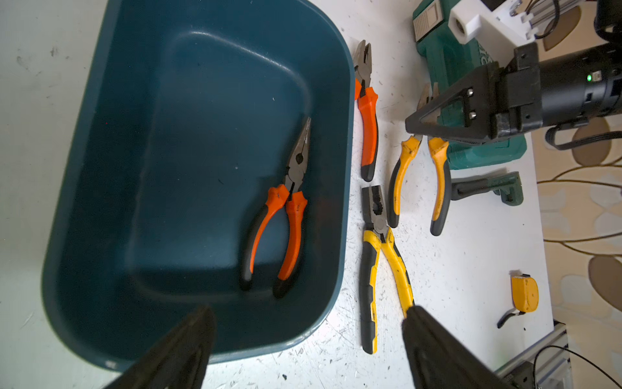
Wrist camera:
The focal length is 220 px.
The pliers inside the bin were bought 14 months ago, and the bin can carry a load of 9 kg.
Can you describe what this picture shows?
A robot workspace seen from above, with a dark blue bin holding a pair of pliers, more pliers on the white table beside it, and a black robot gripper reaching in from the upper right.
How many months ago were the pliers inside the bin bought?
They were bought 14 months ago.
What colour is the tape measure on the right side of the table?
The tape measure is yellow.
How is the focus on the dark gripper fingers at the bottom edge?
Blurry and out of focus.
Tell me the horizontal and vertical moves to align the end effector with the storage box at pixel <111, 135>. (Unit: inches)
left: 4.5 in, then up: 2.3 in
